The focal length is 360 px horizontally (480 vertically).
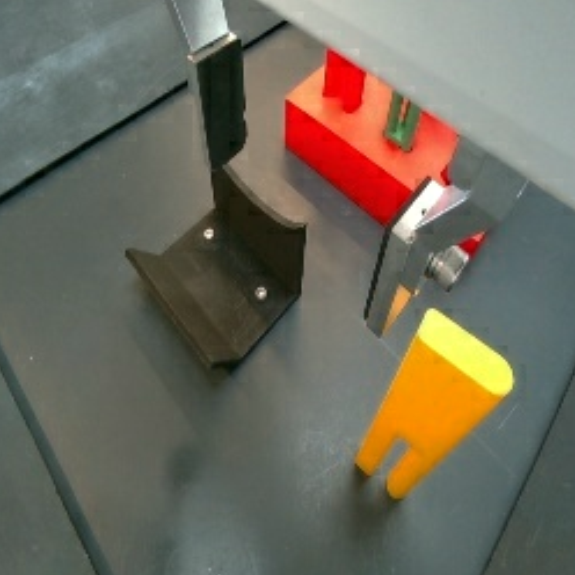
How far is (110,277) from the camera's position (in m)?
0.348

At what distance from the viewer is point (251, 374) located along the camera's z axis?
310 mm

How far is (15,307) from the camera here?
1.080 feet

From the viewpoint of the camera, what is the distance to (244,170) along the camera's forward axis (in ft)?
1.383

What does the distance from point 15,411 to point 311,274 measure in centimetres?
26.5

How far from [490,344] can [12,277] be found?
45.6 cm

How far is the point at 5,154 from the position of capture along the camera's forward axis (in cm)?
38.6

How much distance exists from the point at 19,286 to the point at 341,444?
1.052ft

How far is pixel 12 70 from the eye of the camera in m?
0.388

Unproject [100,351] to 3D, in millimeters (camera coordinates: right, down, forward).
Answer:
(-165, 42, 314)

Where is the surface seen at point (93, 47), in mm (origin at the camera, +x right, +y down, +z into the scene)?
(-234, -218, 429)

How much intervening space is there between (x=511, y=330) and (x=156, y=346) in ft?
1.067

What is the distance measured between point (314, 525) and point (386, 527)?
52 mm

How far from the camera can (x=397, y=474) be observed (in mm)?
249

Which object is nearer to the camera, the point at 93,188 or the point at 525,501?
the point at 525,501

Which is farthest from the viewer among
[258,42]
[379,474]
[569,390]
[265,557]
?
[258,42]

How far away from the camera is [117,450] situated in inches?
10.92

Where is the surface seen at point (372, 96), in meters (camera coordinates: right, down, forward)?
(0.095, -0.162, 0.409)

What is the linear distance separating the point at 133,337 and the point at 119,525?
0.117 m

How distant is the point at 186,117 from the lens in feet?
1.514

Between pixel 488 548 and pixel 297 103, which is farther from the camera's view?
pixel 297 103

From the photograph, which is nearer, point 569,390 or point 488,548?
point 488,548

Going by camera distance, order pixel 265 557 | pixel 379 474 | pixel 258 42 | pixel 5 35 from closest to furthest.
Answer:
pixel 265 557, pixel 379 474, pixel 5 35, pixel 258 42
